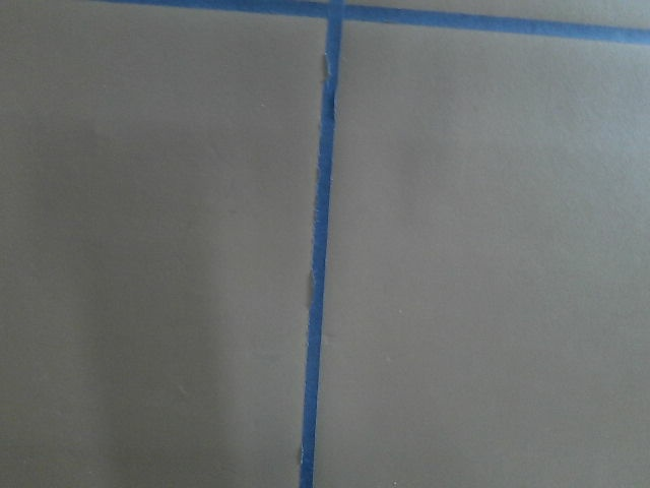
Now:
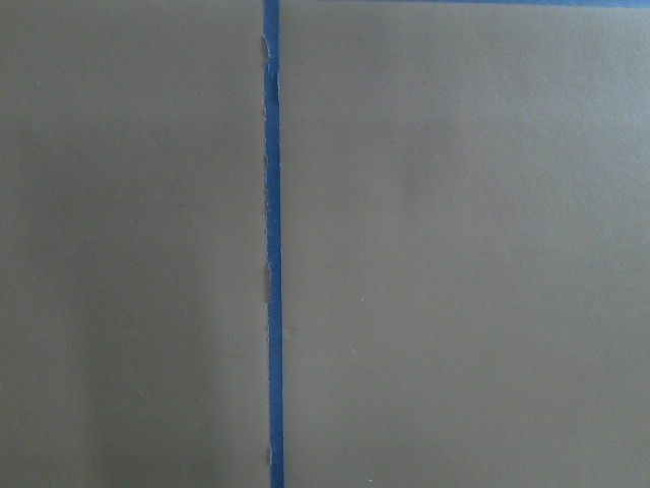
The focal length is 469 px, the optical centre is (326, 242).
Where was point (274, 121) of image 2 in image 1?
[328, 136]
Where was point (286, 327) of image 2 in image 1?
[325, 334]
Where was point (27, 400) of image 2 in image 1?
[72, 389]
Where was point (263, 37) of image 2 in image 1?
[324, 54]
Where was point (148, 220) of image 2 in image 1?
[201, 223]
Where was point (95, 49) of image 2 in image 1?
[162, 56]
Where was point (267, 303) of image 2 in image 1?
[309, 309]
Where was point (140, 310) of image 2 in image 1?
[187, 309]
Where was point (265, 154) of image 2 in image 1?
[317, 166]
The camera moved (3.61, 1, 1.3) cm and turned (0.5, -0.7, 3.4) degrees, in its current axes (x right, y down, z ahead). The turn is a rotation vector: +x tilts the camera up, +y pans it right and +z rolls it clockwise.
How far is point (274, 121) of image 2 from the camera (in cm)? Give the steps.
Match in image 1: (328, 136)
Lens distortion: small
With the camera's turn undone = (328, 136) rotated by (-0.5, 0.7, -3.4) degrees = (328, 140)
Shift in x = 328 − 274 = 54 px
Pixels from centre = 328 − 326 = 2 px
Depth = (focal length × move right − pixels from centre × move ahead) ÷ shift = (469 × 3.61 − 2 × 1.3) ÷ 54 = (1693.09 − 2.6) ÷ 54 = 1690.49 ÷ 54 = 31.3 cm
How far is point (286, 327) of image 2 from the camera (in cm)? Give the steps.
Match in image 1: (325, 334)
Lens distortion: small
With the camera's turn undone = (325, 334) rotated by (-0.5, 0.7, -3.4) degrees = (336, 338)
Shift in x = 336 − 286 = 50 px
Pixels from centre = 336 − 326 = 10 px
Depth = (focal length × move right − pixels from centre × move ahead) ÷ shift = (469 × 3.61 − 10 × 1.3) ÷ 50 = (1693.09 − 13) ÷ 50 = 1680.09 ÷ 50 = 33.6 cm
